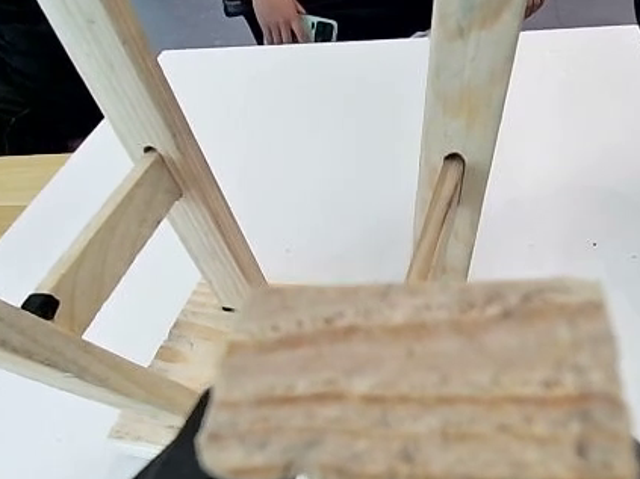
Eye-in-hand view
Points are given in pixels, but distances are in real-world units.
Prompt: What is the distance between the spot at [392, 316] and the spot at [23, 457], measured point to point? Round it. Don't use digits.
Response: thirty-three centimetres

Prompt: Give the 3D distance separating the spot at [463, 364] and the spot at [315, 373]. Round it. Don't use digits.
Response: two centimetres

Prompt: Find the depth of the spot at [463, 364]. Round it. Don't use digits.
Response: six centimetres

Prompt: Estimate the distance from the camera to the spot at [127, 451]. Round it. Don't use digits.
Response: twenty-eight centimetres

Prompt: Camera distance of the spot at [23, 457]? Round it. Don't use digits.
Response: thirty centimetres

